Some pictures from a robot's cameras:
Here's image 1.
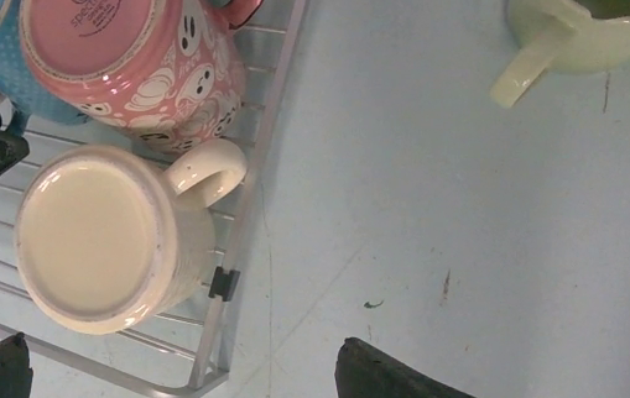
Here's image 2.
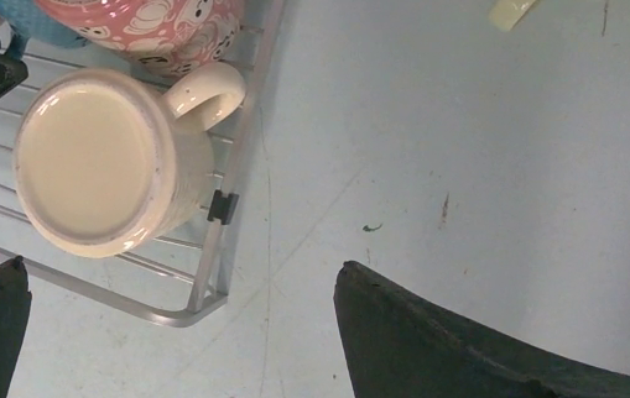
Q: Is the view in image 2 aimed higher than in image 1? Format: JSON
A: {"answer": "no"}
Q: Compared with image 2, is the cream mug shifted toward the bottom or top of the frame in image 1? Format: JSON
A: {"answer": "bottom"}
